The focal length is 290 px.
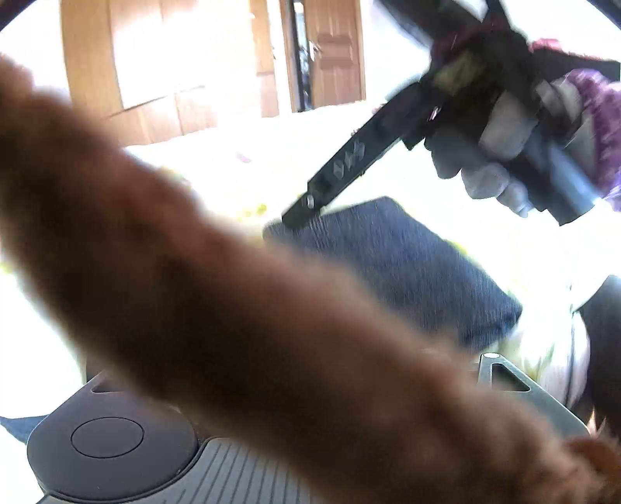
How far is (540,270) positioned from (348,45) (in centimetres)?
319.1

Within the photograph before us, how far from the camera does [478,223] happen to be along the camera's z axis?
0.397 metres

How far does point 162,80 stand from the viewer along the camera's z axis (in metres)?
1.640

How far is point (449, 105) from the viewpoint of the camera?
0.477 feet

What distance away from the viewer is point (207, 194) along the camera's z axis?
54.2cm

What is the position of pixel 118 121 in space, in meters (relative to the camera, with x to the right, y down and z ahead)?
(-1.468, -1.135, 1.664)

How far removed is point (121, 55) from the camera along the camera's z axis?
1.361m

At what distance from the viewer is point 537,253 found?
12.48 inches

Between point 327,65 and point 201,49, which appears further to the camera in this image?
point 327,65

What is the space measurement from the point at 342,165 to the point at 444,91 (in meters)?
0.087

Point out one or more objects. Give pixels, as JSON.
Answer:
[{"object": "blue-grey rectangle", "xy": [400, 268]}, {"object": "blurred brown furry mass", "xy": [202, 295]}]

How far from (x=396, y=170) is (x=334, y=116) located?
0.677 meters

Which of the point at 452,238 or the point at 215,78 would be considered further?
the point at 215,78

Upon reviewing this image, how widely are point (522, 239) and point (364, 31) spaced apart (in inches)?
134.25

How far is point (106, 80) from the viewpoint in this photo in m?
1.424

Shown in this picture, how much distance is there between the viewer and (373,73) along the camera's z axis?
2.708 m

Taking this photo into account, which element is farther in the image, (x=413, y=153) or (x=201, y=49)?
(x=201, y=49)

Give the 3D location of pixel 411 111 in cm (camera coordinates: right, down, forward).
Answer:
(6.3, -9.8, 15.5)
